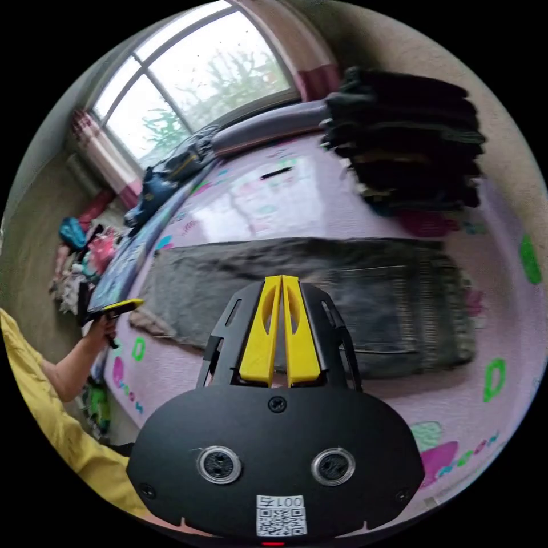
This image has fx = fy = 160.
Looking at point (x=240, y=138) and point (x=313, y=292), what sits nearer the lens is point (x=313, y=292).
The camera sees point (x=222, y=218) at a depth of 50.7 cm.
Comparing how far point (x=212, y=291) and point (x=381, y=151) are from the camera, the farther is point (x=212, y=291).
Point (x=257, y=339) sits 7.4 cm from the camera.
